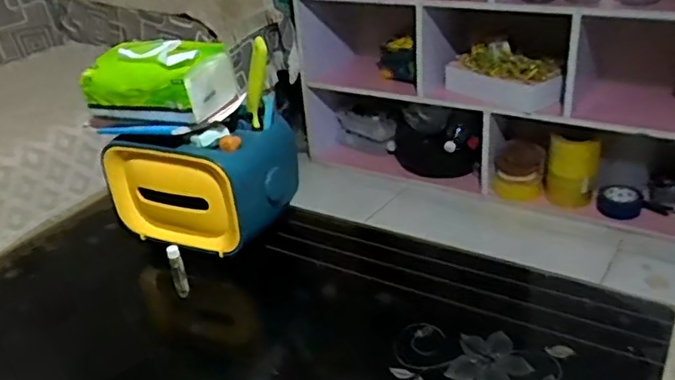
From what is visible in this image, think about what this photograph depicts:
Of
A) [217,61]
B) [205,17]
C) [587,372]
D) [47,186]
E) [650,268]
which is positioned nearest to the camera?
[587,372]

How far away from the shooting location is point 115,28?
2061 millimetres

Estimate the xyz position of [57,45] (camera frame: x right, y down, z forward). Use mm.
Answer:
(-969, -498, 2121)

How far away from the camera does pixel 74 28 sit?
6.983 ft

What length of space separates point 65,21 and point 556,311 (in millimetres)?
2043

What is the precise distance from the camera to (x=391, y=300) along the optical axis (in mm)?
649

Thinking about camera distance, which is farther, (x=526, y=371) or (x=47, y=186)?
(x=47, y=186)

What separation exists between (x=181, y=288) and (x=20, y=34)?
175.8 cm

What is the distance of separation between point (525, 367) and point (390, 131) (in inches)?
78.70

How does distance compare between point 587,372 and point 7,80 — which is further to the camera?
point 7,80

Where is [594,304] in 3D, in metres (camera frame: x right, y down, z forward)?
(0.256, 0.114, 0.612)

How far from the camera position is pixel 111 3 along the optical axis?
2023mm

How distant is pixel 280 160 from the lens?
28.66 inches

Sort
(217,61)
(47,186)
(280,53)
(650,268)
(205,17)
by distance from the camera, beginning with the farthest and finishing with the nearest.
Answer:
1. (280,53)
2. (205,17)
3. (650,268)
4. (47,186)
5. (217,61)

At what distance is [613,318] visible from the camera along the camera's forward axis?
0.60m

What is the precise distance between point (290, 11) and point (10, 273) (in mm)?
1737

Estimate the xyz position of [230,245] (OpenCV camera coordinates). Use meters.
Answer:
(-0.122, 0.063, 0.700)

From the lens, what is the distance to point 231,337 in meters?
0.80

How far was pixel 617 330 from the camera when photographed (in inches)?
23.13

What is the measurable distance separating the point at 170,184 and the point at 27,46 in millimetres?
1677

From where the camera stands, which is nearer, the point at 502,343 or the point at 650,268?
the point at 502,343

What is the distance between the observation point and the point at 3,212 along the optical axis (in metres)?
1.27

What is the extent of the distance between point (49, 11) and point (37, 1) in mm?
48
